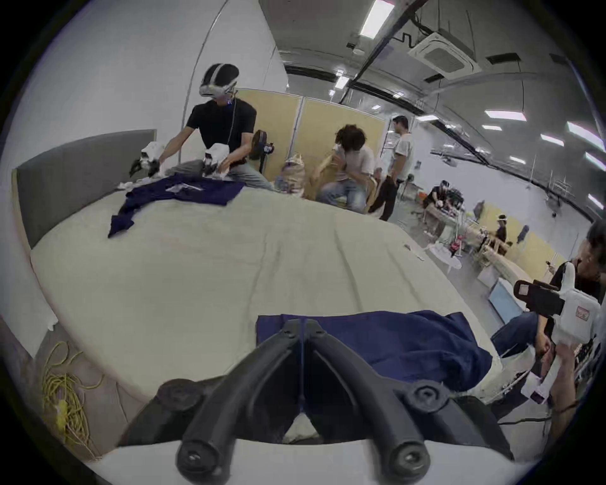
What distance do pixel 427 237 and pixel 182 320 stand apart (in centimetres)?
381.0

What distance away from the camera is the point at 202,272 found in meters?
0.41

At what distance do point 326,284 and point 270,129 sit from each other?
196.8cm

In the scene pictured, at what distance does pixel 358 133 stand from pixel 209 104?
1252 mm

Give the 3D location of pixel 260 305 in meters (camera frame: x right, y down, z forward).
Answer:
(-0.094, 0.139, 0.377)

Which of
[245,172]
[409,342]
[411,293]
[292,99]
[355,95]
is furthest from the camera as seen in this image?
[355,95]

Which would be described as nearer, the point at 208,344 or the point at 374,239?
the point at 208,344

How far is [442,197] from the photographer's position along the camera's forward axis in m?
3.58

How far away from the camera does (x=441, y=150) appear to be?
19.817 feet

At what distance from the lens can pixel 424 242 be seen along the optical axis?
2.63 meters

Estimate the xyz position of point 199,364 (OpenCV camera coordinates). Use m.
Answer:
(-0.176, 0.206, 0.225)

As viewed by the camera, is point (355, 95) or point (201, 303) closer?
point (201, 303)

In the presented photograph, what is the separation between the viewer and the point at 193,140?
1.49 meters

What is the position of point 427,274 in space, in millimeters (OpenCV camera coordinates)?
(577, 143, 695)

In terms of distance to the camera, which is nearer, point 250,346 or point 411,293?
point 250,346

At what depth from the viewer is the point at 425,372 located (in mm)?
250

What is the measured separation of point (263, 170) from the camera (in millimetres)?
1951

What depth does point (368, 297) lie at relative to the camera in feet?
1.57

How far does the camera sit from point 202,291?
36.2cm

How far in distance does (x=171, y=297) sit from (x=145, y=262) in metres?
0.17

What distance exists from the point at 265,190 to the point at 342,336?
1.06 meters

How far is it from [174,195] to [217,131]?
2.296 feet

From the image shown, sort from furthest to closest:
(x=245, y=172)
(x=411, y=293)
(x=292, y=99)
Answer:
(x=292, y=99) > (x=245, y=172) > (x=411, y=293)
